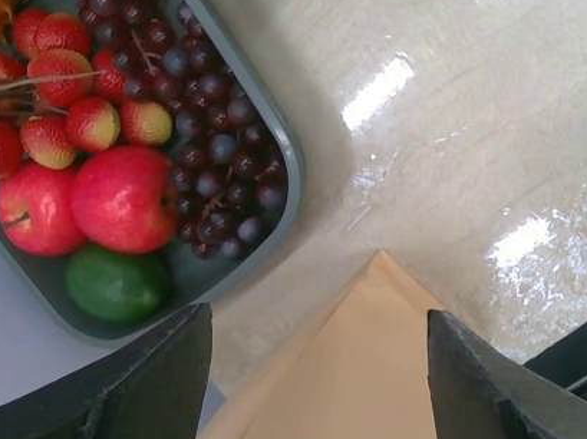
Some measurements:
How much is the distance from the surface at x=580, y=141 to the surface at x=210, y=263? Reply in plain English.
Between the surface at x=580, y=141 and the surface at x=210, y=263, the distance is 0.285 m.
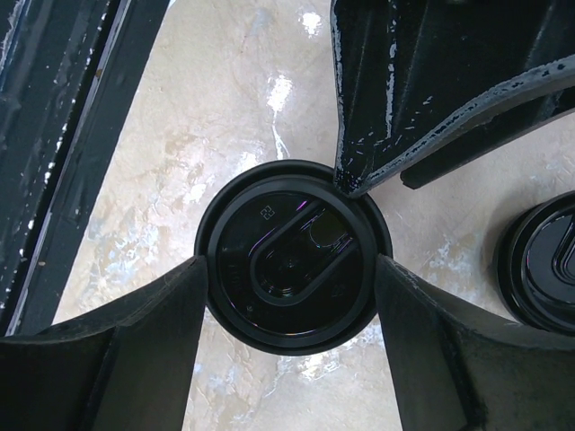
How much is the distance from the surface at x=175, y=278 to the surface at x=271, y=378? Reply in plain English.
Between the surface at x=175, y=278 and the surface at x=271, y=378, the distance is 0.181 m.
